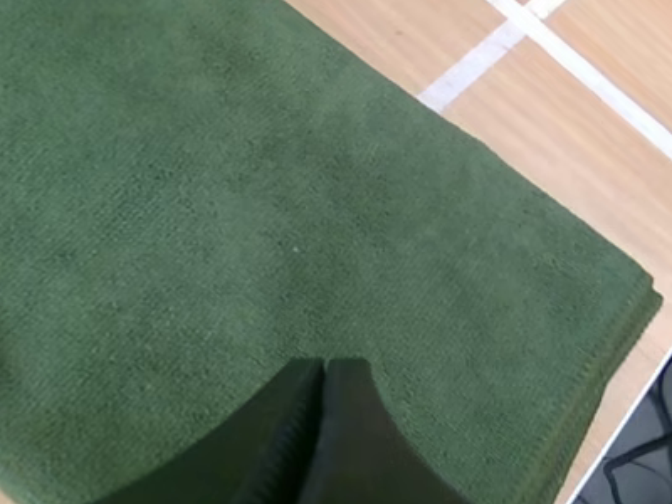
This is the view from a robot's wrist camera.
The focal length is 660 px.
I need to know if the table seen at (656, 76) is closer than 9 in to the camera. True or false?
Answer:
false
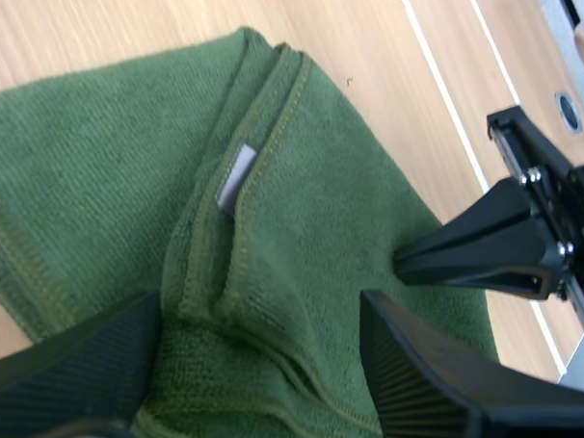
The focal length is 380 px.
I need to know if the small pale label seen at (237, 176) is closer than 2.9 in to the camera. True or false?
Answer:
false
